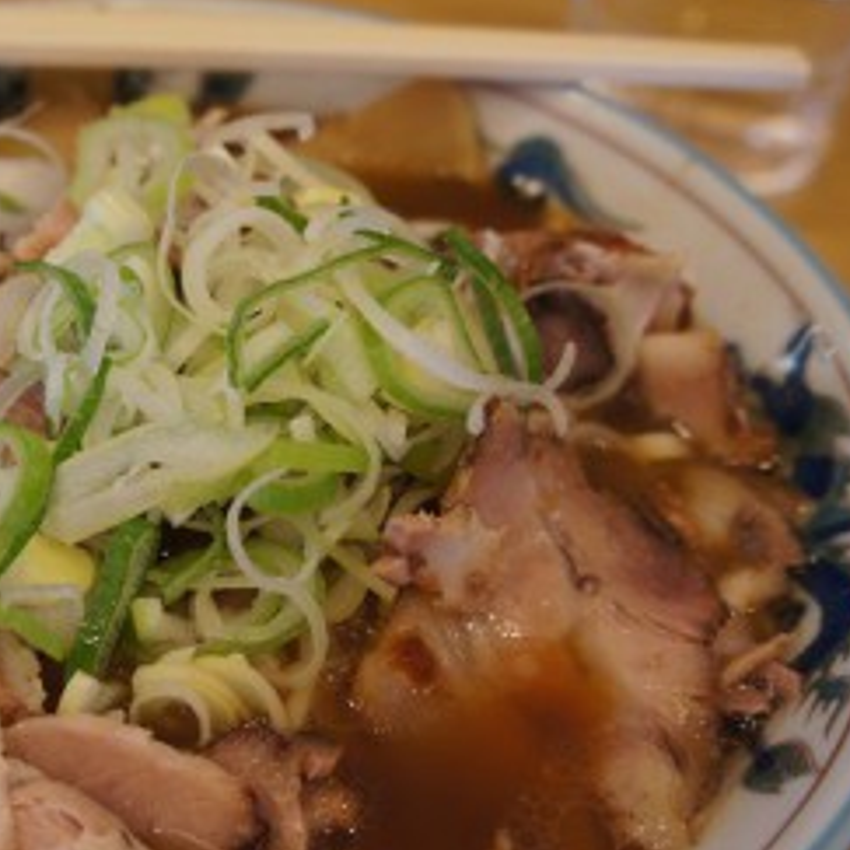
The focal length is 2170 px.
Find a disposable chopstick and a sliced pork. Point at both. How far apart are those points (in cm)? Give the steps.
Disposable chopstick: pixel (106, 36), depth ≈ 34.7 cm
Sliced pork: pixel (564, 603), depth ≈ 27.5 cm
Gap in the image plane ≈ 10.7 cm
Depth gap = 34.7 − 27.5 = 7.2 cm
Straight-line distance = √(gap in the image plane² + depth gap²) = √(10.7² + 7.2²) = 12.9 cm
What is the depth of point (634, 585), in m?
0.277
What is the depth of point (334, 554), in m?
0.283
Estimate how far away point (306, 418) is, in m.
0.282
